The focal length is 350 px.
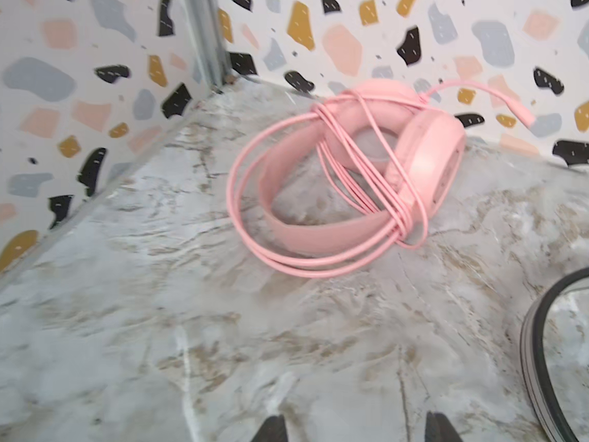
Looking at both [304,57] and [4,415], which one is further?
[304,57]

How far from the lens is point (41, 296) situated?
1.083 ft

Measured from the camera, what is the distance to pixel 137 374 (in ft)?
0.91

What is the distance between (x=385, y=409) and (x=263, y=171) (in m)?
0.22

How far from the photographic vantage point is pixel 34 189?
1.381 feet

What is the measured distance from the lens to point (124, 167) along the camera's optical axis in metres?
0.51

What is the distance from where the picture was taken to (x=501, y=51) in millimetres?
379

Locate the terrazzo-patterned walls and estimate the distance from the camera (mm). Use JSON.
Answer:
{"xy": [5, 91], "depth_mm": 379}

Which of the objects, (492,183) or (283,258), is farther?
(492,183)

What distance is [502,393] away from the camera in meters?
0.23

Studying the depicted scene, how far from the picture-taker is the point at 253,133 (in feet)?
1.51

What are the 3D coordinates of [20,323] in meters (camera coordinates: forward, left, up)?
(0.316, 0.209, -0.076)

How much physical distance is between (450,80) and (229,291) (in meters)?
0.36

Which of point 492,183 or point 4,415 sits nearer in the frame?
point 4,415

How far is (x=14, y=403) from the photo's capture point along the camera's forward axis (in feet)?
0.90

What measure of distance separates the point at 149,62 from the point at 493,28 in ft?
1.39

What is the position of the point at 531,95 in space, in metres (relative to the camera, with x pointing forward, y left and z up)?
(0.390, -0.293, 0.146)

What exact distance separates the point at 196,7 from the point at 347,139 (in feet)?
1.06
